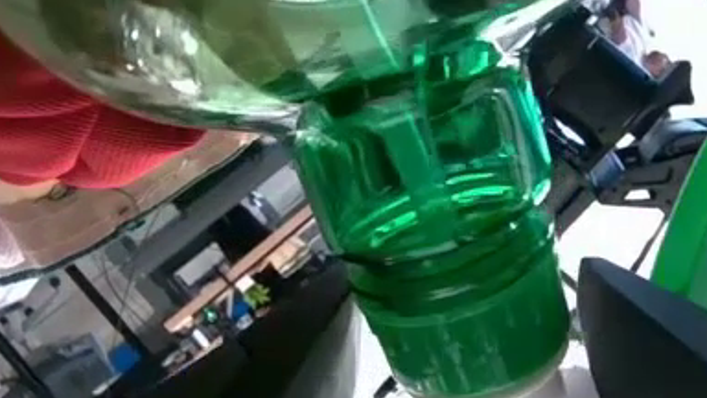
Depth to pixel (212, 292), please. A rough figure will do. 287 centimetres.
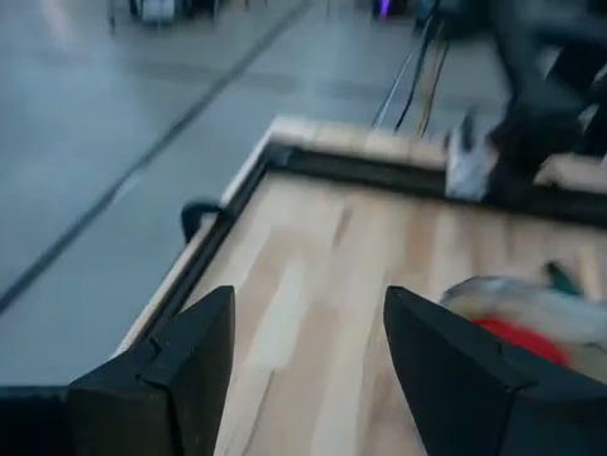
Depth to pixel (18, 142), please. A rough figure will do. 240 centimetres.
